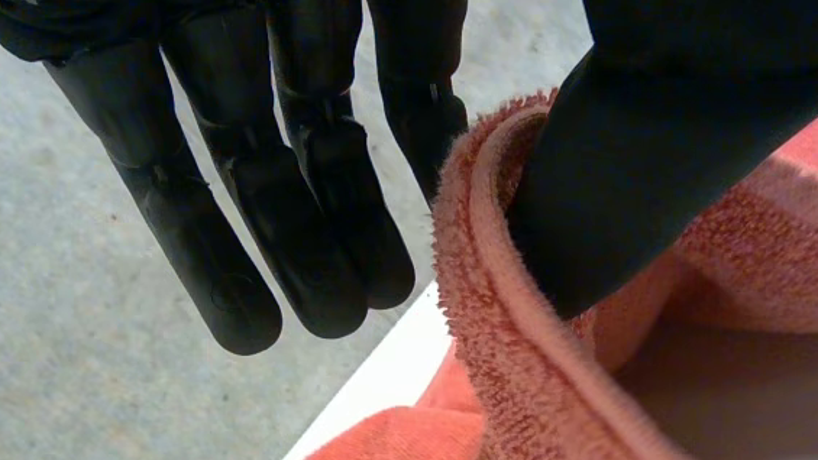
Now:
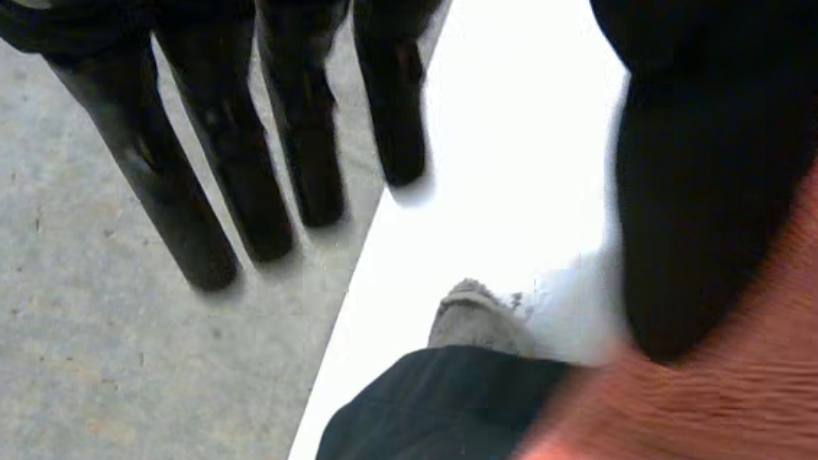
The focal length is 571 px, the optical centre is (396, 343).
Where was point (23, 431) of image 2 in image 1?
[60, 421]
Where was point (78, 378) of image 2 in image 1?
[114, 396]
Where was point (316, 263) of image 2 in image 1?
[318, 370]
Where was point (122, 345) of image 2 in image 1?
[155, 382]
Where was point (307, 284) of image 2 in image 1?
[306, 383]
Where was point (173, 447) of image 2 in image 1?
out of view
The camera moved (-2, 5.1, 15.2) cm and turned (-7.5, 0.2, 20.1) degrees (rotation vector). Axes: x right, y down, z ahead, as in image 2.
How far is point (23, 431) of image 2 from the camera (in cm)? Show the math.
Match in image 1: (60, 421)
Lens distortion: small
Corrected for the turn = (60, 421) rotated by (7.5, -0.2, -20.1) degrees = (98, 456)
Shift in x = 98 - 23 = 75 px
Pixels from centre = 98 - 396 = -298 px
Depth = (focal length * move right - pixels from centre * move ahead) / shift = (571 * (-2) - (-298) * 15.2) / 75 = (-1142 - (-4529.6)) / 75 = 3387.6 / 75 = 45.2 cm
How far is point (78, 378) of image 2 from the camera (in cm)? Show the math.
Match in image 1: (114, 396)
Lens distortion: small
Corrected for the turn = (114, 396) rotated by (7.5, -0.2, -20.1) degrees = (138, 415)
Shift in x = 138 - 78 = 60 px
Pixels from centre = 138 - 396 = -258 px
Depth = (focal length * move right - pixels from centre * move ahead) / shift = (571 * (-2) - (-258) * 15.2) / 60 = (-1142 - (-3921.6)) / 60 = 2779.6 / 60 = 46.3 cm
